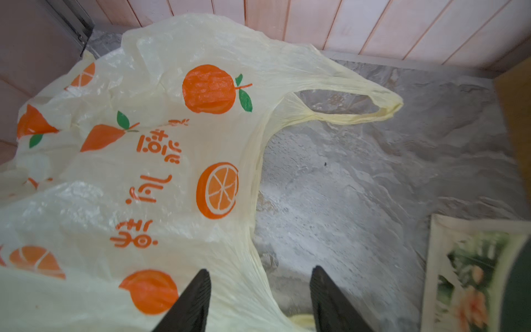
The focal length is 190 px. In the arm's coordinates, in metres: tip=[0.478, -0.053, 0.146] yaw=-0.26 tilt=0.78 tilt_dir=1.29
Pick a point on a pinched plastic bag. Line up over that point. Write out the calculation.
Pinched plastic bag: pixel (130, 181)
Where the gripper would land: (255, 254)
Offset right in the image ≈ -0.106 m
Offset up in the image ≈ 0.060 m
Image right, in the arm's axes = (cos(yaw), sin(yaw)) = (cos(-0.26), sin(-0.26)) = (0.966, -0.257)
Image up, in the arm's axes = (-sin(yaw), cos(yaw)) = (0.257, 0.966)
Move = offset right × image right + offset up × image up = -0.106 × (0.966, -0.257) + 0.060 × (0.257, 0.966) = (-0.087, 0.085) m
Goal = tip + move = (0.478, -0.053) + (-0.087, 0.085) = (0.391, 0.032) m
Length of the move = √((-0.087)² + 0.085²) = 0.122 m
Lined up before the move (within 0.02 m)? 0.122 ≥ 0.02, so no
